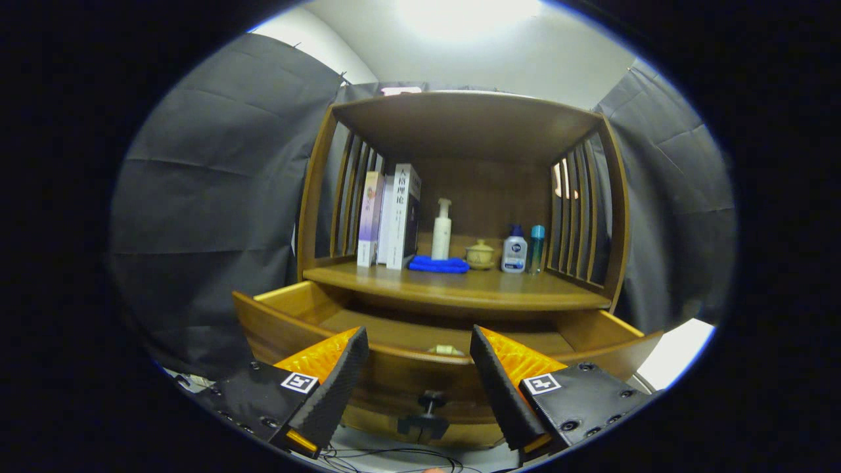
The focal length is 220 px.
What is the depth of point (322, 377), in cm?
7.3
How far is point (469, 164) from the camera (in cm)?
62.1
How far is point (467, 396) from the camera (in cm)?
13.4
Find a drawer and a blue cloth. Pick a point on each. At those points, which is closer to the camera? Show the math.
Drawer: pixel (299, 314), depth ~ 30.0 cm
Blue cloth: pixel (422, 263), depth ~ 47.5 cm
Compare the depths: 30.0 < 47.5
Answer: drawer
